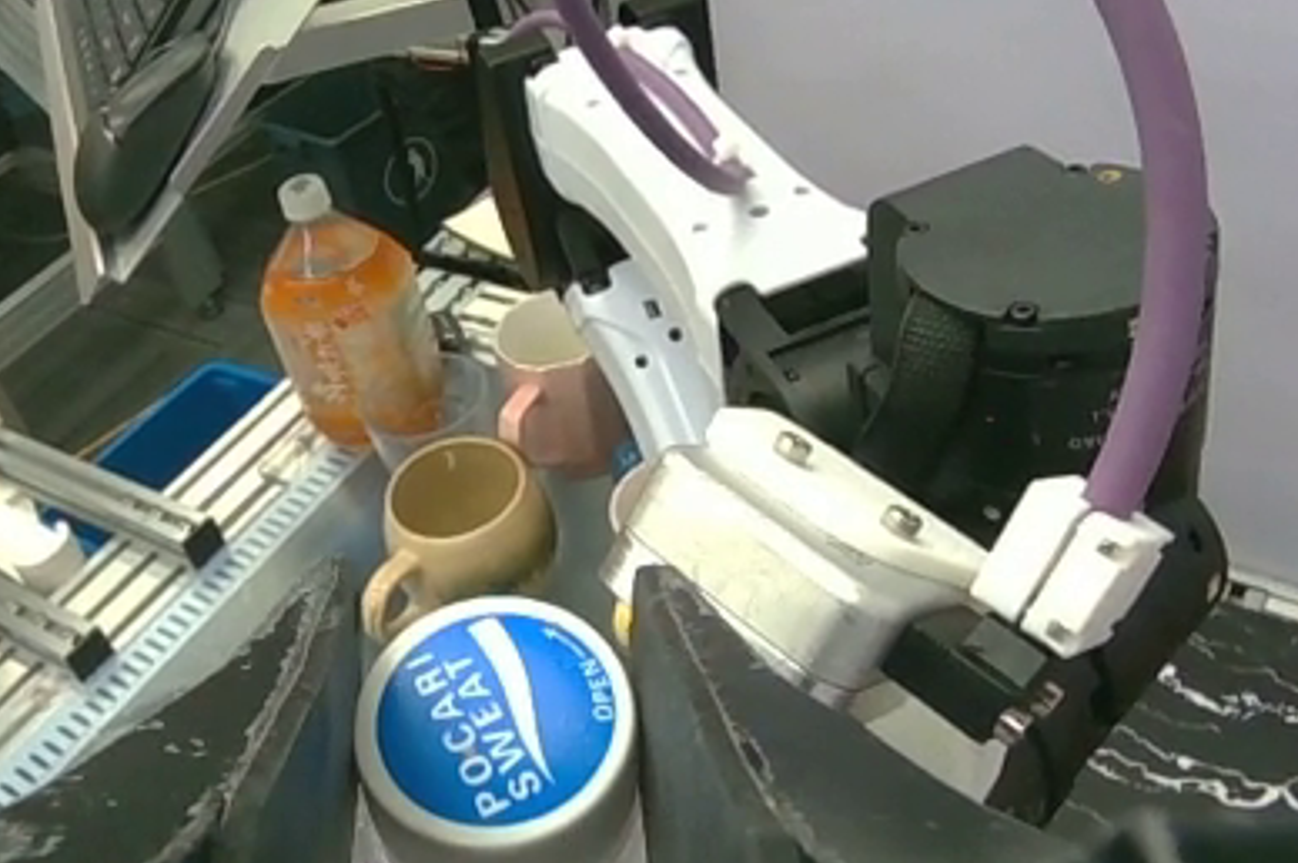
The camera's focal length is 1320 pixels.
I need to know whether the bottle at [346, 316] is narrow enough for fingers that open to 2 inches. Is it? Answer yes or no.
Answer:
No
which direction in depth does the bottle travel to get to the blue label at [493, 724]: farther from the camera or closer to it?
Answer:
Closer
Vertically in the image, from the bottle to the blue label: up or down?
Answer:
Down
